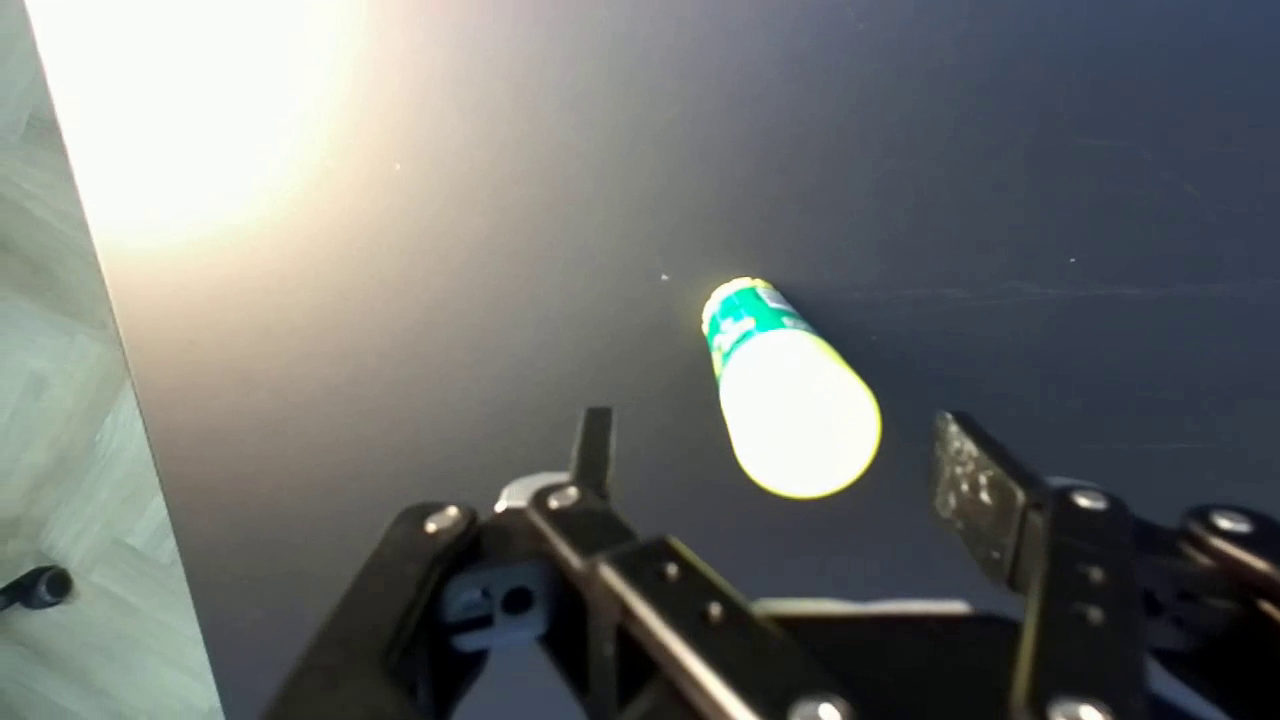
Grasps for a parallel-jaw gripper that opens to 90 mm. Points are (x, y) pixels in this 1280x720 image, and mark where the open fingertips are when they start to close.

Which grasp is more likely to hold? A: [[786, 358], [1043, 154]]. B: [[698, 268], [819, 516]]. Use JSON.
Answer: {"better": "B", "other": "finger_hits_object"}

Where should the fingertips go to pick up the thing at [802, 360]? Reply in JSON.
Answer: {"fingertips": [[685, 419], [887, 342]]}

